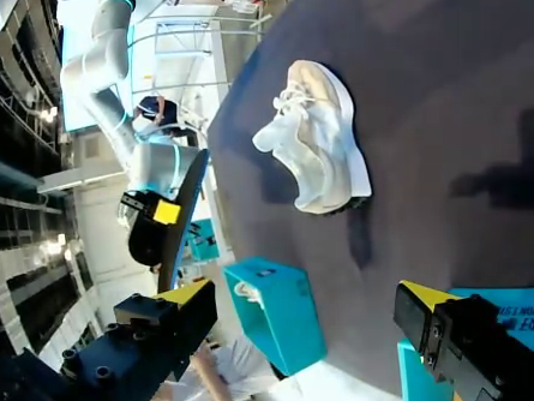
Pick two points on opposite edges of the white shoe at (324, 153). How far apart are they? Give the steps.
Actual size ≈ 21.7 cm
Edges: (283, 91), (353, 196)
Size in pixels = √((353 − 283)² + (196 − 91)²) = 126 px
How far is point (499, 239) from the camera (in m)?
0.247
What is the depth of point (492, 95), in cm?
22.6
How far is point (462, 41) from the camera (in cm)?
23.5
